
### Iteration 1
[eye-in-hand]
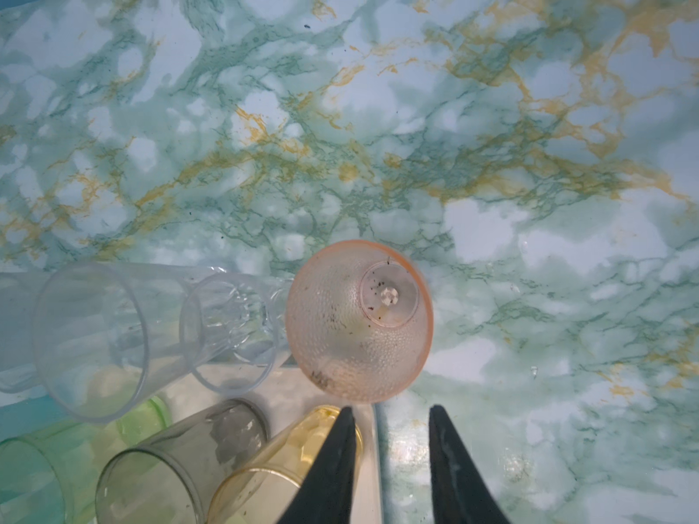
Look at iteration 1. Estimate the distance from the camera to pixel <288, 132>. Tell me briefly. Pixel <288, 132> sits 23.6 cm from the camera.

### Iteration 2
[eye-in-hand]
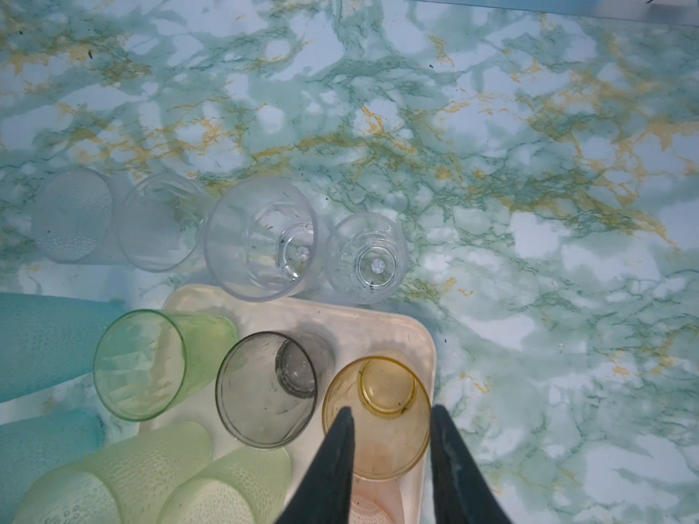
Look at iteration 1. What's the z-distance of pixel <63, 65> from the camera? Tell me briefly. The picture puts pixel <63, 65> at a depth of 31.0 cm.
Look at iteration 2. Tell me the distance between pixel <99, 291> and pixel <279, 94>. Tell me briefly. From pixel <99, 291> to pixel <279, 94> it is 27.7 cm.
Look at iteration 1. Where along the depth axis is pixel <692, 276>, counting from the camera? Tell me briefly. In camera coordinates, pixel <692, 276> has a depth of 15.0 cm.
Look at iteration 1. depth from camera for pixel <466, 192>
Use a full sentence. Relative to the camera, pixel <466, 192> sits at a depth of 19.3 cm.
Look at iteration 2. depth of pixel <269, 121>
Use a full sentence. The estimated depth of pixel <269, 121> from the camera is 32.7 cm.
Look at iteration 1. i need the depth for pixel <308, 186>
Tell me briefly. The camera is separated from pixel <308, 186> by 23.3 cm.
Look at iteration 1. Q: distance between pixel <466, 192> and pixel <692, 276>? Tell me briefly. The Euclidean distance from pixel <466, 192> to pixel <692, 276> measures 14.3 cm.
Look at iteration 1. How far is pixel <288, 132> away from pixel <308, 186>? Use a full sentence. In the real scene, pixel <288, 132> and pixel <308, 186> are separated by 4.3 cm, point to point.
